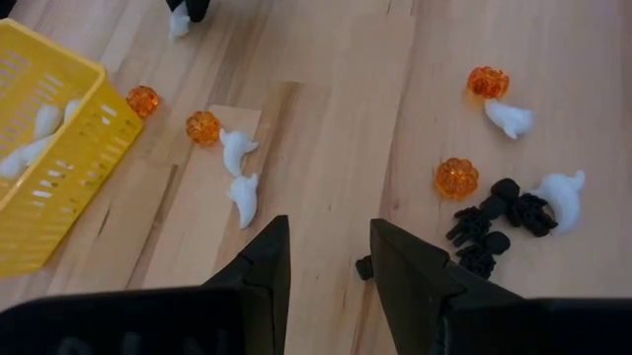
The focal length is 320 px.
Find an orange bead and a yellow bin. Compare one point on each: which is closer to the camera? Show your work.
Orange bead: pixel (457, 174), depth ≈ 17.8 cm
Yellow bin: pixel (46, 75), depth ≈ 24.6 cm
Compare the depths: 17.8 < 24.6
Closer: orange bead
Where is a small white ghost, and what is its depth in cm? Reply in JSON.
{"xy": [510, 117], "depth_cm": 18.2}
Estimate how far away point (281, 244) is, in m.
0.082
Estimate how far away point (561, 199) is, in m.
0.165
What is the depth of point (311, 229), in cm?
19.3
